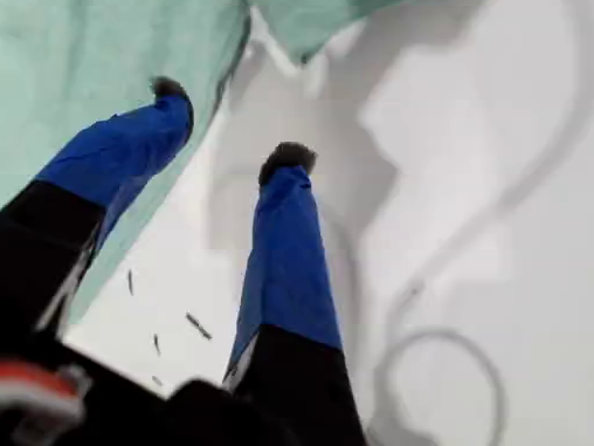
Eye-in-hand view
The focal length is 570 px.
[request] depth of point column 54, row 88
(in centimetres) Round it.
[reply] Approximately 29 centimetres.
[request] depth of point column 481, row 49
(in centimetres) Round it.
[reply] Roughly 22 centimetres from the viewpoint.
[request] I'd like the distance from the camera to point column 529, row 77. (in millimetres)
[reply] The camera is 221 millimetres from point column 529, row 77.
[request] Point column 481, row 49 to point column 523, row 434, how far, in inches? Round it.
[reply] Close to 6 inches.
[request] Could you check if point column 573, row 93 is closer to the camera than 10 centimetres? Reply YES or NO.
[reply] NO.
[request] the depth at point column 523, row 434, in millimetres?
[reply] Its depth is about 248 millimetres.
